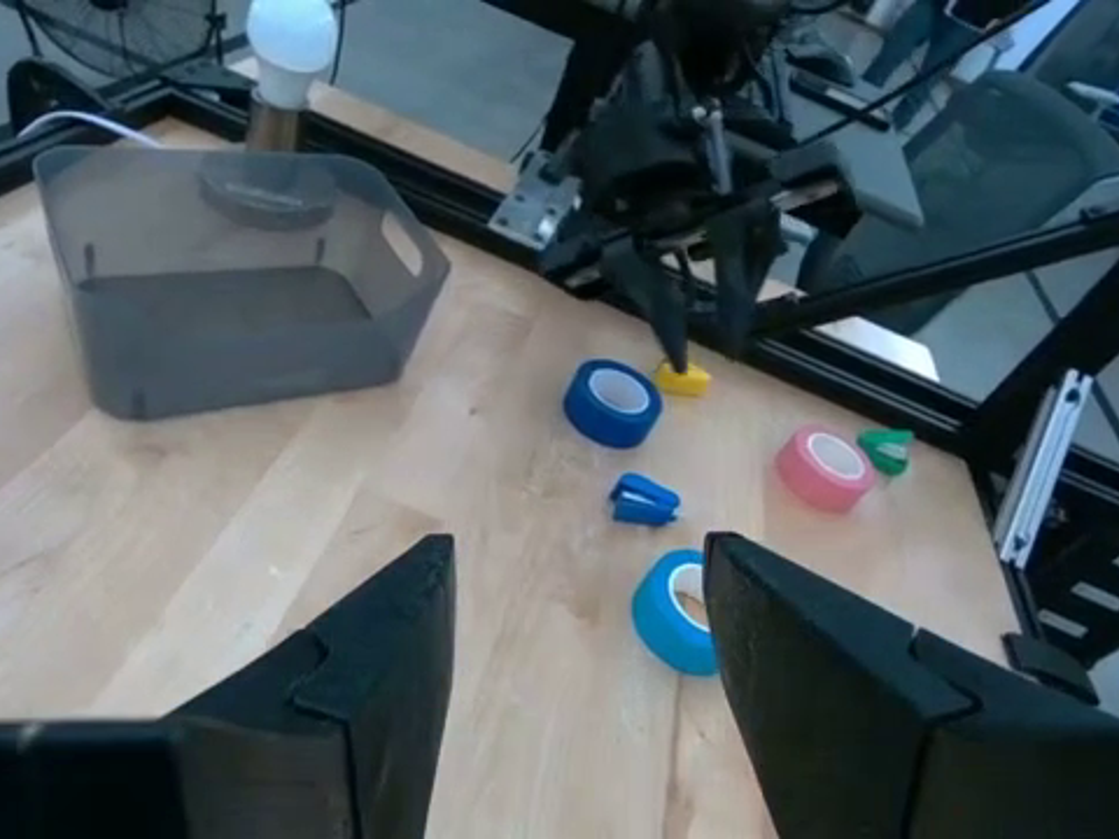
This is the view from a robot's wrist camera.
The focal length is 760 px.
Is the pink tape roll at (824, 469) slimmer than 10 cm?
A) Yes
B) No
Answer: A) Yes
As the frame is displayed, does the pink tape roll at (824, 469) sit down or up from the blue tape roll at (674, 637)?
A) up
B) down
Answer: A) up
